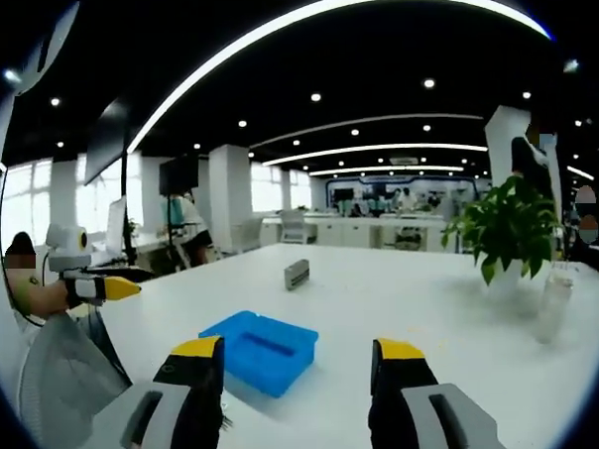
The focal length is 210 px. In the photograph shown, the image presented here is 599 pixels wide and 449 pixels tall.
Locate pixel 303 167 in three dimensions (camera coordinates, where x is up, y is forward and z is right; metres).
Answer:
(1.565, 5.537, 0.123)

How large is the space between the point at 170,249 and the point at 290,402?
198.4cm

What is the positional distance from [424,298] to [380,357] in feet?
1.68

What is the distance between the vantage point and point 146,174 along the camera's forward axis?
11.250 ft

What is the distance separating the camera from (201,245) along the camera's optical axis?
2.47 metres

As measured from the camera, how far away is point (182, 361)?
6.7 cm

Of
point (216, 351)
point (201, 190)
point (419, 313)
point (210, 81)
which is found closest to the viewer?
point (216, 351)

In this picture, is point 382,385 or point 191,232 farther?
point 191,232

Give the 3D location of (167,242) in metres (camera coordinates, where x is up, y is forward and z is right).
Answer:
(-0.165, 1.878, -1.390)

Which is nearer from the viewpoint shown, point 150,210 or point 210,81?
point 210,81

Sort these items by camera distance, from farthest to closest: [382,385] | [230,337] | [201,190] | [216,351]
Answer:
[201,190]
[230,337]
[216,351]
[382,385]

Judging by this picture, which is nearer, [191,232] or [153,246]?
[153,246]

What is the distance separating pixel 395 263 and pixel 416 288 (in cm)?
28.7

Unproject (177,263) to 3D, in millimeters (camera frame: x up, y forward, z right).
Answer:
(-426, 2091, -1415)

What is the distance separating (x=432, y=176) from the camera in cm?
449.3

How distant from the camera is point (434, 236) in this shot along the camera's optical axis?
225.8 centimetres

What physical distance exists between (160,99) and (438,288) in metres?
3.50

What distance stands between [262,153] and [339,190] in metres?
2.33

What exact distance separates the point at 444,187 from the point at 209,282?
5570mm

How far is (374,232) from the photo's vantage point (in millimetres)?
2960

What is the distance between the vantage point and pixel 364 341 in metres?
0.33

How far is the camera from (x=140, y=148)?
322.2cm

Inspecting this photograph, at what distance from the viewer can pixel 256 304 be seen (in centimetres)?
51.4
